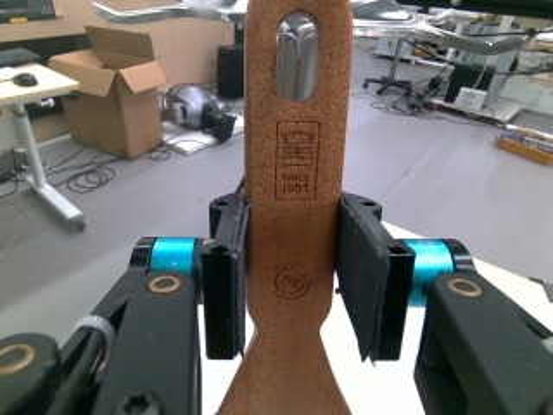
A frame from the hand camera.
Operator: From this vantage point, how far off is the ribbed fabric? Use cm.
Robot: no ribbed fabric in this image
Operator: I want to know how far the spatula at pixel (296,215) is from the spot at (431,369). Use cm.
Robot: 4 cm
